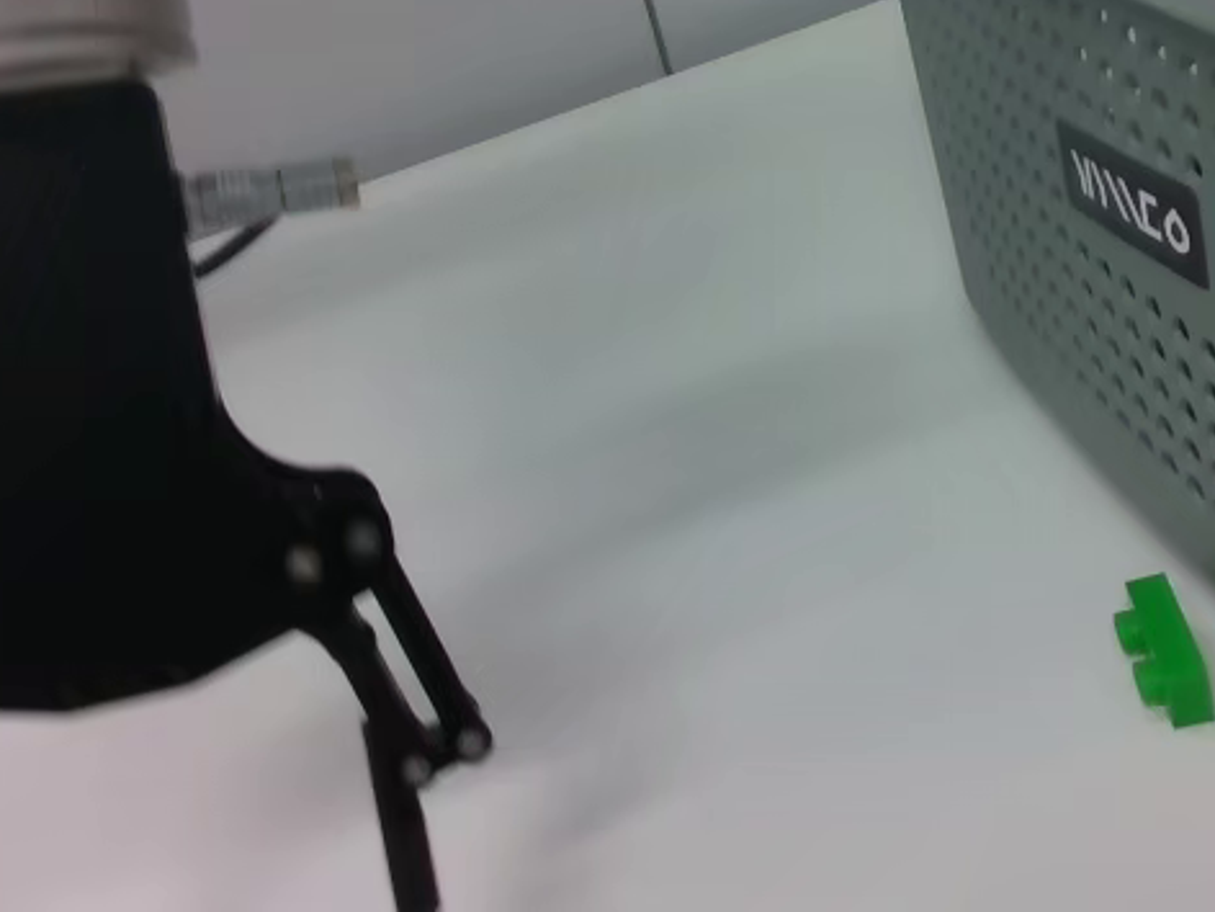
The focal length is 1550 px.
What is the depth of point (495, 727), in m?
0.381
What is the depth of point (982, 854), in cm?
31.7
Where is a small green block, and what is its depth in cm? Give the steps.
Pixel: (1169, 668)
Edge pixels: (1133, 581), (1190, 724)
Size in the image = √((1190 − 1133)² + (724 − 581)²) = 154 px
True size ≈ 3.3 cm
Depth = focal length × true size ÷ size in the image = 1550 × 3.3 ÷ 154 = 33.2 cm
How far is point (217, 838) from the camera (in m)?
0.372
